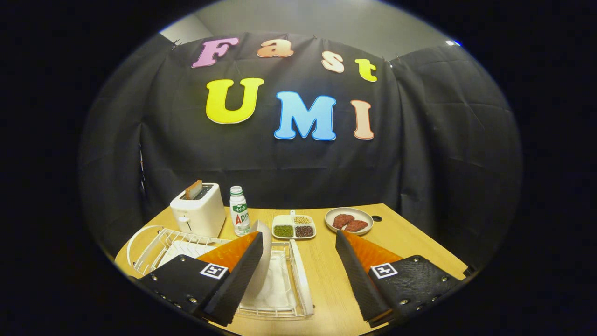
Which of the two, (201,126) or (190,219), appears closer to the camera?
(190,219)

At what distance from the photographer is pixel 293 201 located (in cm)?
83.4

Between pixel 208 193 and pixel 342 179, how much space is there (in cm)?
70.4

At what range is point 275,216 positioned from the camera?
551 millimetres

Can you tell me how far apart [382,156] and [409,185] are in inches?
12.18

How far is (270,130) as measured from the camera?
74.7 centimetres

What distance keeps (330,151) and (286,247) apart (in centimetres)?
63.4

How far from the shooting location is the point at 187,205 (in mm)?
306

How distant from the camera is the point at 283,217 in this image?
531 mm

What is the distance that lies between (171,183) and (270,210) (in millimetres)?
610

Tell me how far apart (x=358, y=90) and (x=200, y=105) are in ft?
3.242

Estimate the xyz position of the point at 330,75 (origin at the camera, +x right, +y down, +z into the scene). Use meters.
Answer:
(0.185, -0.729, 0.773)

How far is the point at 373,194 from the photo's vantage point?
942mm

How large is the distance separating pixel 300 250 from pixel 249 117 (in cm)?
71.8

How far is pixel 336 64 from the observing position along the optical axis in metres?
0.770

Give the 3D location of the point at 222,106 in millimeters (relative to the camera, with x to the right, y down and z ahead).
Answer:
(-424, -413, 653)

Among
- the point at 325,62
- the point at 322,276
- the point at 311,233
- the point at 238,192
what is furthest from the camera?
the point at 325,62

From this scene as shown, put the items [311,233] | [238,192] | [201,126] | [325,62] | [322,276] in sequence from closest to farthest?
[322,276] → [238,192] → [311,233] → [201,126] → [325,62]

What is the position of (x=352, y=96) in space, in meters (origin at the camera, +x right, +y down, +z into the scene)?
(0.324, -0.572, 0.829)

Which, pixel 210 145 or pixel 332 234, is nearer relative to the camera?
pixel 332 234

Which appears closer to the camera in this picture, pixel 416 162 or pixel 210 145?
pixel 210 145

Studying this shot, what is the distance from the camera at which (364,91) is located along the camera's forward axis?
2.776ft

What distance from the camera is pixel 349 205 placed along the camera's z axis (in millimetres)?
912
